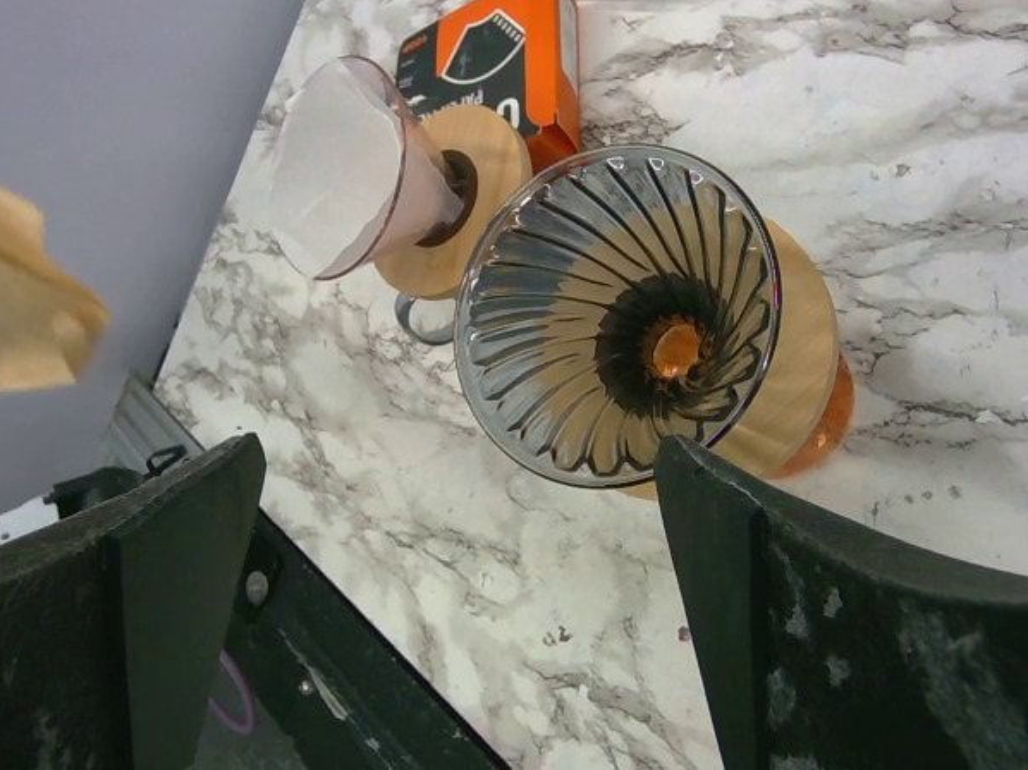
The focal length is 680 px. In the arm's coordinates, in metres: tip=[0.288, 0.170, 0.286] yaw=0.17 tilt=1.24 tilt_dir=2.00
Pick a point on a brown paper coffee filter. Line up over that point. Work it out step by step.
Brown paper coffee filter: pixel (9, 306)
Spot straight below the gripper: (603, 477)
Gap right in the image ≈ -0.159 m
Gap up in the image ≈ 0.060 m
Image right, in the arm's axes = (cos(yaw), sin(yaw)) = (cos(0.17), sin(0.17)) = (0.986, 0.169)
Image up, in the arm's axes = (-sin(yaw), cos(yaw)) = (-0.169, 0.986)
Move = gap right × image right + gap up × image up = -0.159 × (0.986, 0.169) + 0.060 × (-0.169, 0.986) = (-0.167, 0.032) m
Target = tip + move = (0.288, 0.170) + (-0.167, 0.032) = (0.121, 0.202) m
Distance to move = √((-0.167)² + 0.032²) = 0.170 m
Already lined up (within 0.02 m)? 0.170 ≥ 0.02, so no
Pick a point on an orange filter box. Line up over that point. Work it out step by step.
Orange filter box: pixel (502, 52)
Spot straight below the gripper: (603, 477)
Gap right in the image ≈ -0.125 m
Gap up in the image ≈ 0.315 m
Image right, in the arm's axes = (cos(yaw), sin(yaw)) = (cos(0.17), sin(0.17)) = (0.986, 0.169)
Image up, in the arm's axes = (-sin(yaw), cos(yaw)) = (-0.169, 0.986)
Move = gap right × image right + gap up × image up = -0.125 × (0.986, 0.169) + 0.315 × (-0.169, 0.986) = (-0.176, 0.289) m
Target = tip + move = (0.288, 0.170) + (-0.176, 0.289) = (0.112, 0.459) m
Distance to move = √((-0.176)² + 0.289²) = 0.338 m
Already lined up (within 0.02 m)? 0.338 ≥ 0.02, so no
